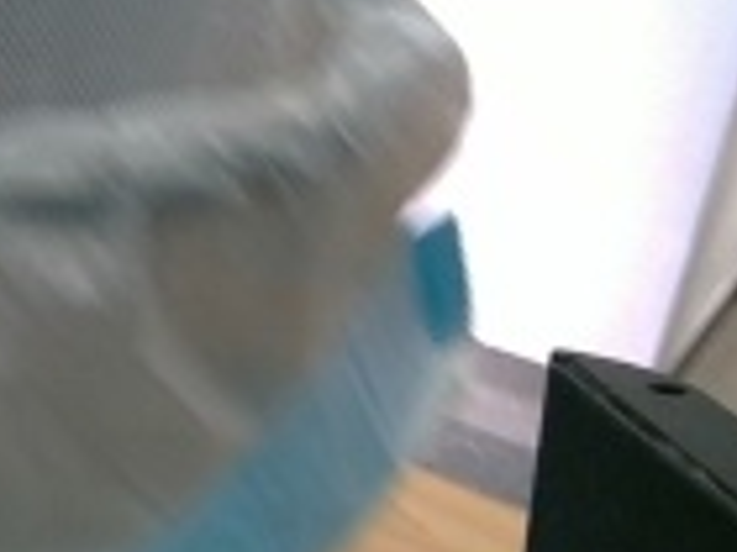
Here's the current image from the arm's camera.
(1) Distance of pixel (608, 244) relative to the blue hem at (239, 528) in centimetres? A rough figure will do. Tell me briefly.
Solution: Around 170 cm.
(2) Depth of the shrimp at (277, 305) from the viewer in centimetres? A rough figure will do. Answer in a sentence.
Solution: The camera can't see the shrimp from here.
